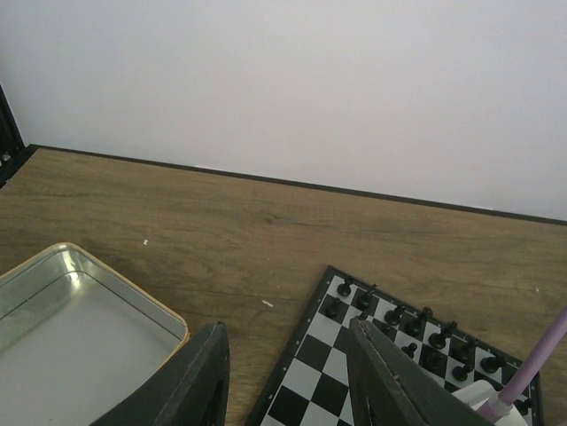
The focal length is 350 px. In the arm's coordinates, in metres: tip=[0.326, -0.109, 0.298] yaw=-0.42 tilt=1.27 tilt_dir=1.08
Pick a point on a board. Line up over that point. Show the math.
Board: pixel (306, 390)
Spot straight below the gripper: below the picture
Gap right in the picture ≈ 0.071 m
Gap up in the picture ≈ 0.092 m
Picture right, in the arm's axes = (cos(yaw), sin(yaw)) = (cos(-0.42), sin(-0.42)) = (0.913, -0.408)
Picture up, in the arm's axes = (-sin(yaw), cos(yaw)) = (0.408, 0.913)
Move = gap right × picture right + gap up × picture up = 0.071 × (0.913, -0.408) + 0.092 × (0.408, 0.913) = (0.102, 0.055) m
Target = tip + move = (0.326, -0.109) + (0.102, 0.055) = (0.428, -0.054) m
Distance to move = √(0.102² + 0.055²) = 0.116 m
Already lined up (within 0.02 m)? 0.116 ≥ 0.02, so no
